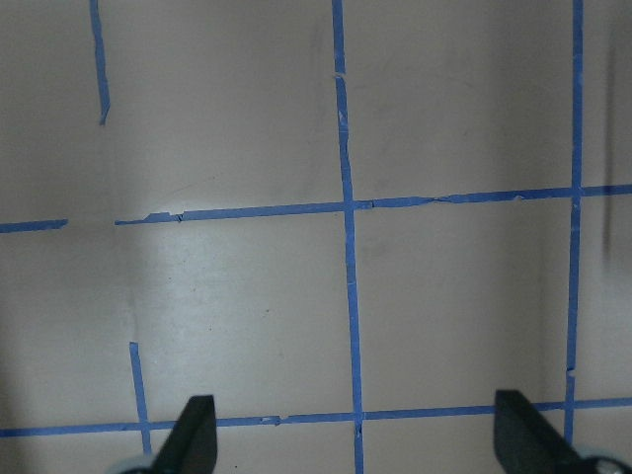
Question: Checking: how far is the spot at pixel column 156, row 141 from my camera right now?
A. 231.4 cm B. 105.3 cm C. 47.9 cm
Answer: C

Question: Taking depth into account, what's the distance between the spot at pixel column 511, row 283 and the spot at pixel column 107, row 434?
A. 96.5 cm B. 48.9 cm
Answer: B

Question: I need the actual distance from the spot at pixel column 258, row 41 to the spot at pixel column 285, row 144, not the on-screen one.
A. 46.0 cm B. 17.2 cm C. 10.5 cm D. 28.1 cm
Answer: C

